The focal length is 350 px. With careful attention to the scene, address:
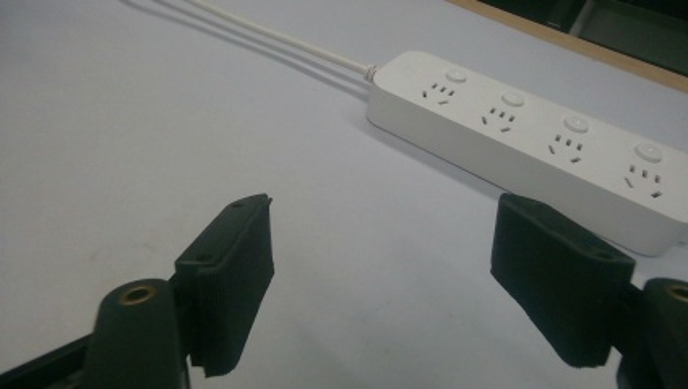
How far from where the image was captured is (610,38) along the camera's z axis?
1.267 m

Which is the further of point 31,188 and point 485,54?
point 485,54

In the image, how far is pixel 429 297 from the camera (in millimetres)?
170

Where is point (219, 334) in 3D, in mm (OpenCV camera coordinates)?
(-24, 27, 68)

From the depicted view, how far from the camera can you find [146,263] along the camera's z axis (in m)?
0.168

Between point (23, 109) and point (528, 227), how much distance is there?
0.993 ft

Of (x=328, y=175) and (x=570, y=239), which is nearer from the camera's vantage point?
(x=570, y=239)

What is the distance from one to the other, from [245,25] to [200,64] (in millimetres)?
56

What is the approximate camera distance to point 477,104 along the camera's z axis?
0.227 m

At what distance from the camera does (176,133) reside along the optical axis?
0.755 ft

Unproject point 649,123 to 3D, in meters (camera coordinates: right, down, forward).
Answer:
(0.251, -0.058, 0.287)

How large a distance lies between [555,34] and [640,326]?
1.557 feet

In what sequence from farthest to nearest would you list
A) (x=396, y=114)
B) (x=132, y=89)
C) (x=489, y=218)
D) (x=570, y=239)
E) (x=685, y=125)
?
(x=685, y=125), (x=132, y=89), (x=396, y=114), (x=489, y=218), (x=570, y=239)

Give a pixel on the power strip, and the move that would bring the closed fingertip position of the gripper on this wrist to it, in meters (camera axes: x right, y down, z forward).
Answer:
(528, 141), offset (0.099, -0.037, 0.094)

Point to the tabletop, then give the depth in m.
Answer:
(122, 138), 0.222 m

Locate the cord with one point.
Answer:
(276, 38)

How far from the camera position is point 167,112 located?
0.243 meters

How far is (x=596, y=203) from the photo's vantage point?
19.1 cm

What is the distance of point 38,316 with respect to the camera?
0.147 m

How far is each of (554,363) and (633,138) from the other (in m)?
0.153
